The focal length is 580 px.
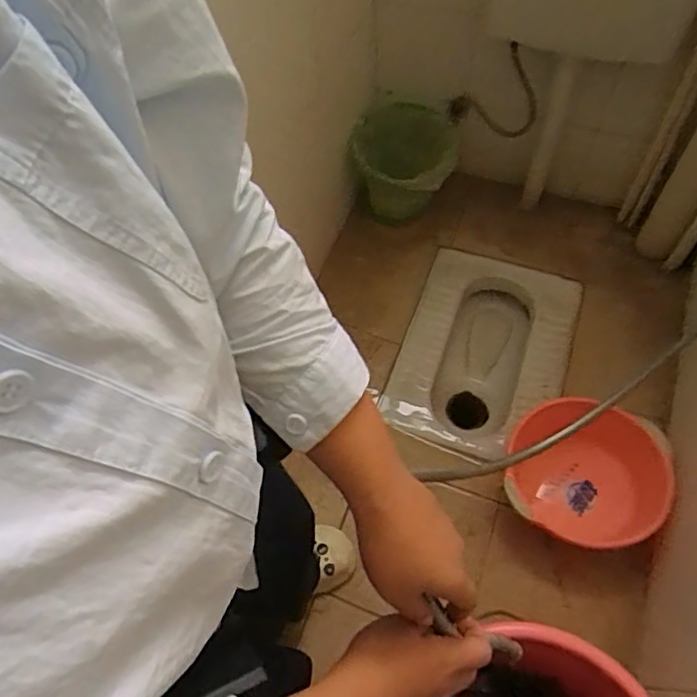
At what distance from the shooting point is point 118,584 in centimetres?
19.2

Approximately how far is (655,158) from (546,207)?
0.260m

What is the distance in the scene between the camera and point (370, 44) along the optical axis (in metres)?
1.302

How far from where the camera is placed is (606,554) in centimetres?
114.1

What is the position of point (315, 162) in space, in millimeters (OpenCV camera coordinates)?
(-84, -462, 1409)

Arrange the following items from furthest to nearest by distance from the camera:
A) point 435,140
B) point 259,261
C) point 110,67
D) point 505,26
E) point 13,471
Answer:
point 435,140 > point 505,26 > point 259,261 > point 110,67 > point 13,471

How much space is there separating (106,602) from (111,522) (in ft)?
0.086

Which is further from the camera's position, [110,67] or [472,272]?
[472,272]

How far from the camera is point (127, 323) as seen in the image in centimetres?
19.2

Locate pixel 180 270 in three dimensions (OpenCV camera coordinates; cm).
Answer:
(-6.4, -3.0, 21.6)

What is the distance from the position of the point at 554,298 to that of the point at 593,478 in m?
0.431

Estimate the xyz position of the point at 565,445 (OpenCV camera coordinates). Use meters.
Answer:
(0.448, 0.197, 1.245)

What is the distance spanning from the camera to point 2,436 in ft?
0.529

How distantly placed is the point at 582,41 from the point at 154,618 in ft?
3.867

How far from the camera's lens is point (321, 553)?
111.3cm

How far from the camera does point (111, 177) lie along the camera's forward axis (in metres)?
0.184

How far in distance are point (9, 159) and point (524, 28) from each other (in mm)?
1187

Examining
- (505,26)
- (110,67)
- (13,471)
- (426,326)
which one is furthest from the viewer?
(426,326)

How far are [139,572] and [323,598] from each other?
3.318 feet

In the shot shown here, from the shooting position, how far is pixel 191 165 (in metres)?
0.252

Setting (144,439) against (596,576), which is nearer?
(144,439)

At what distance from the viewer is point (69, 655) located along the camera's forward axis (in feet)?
0.572

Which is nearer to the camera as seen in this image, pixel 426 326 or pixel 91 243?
pixel 91 243
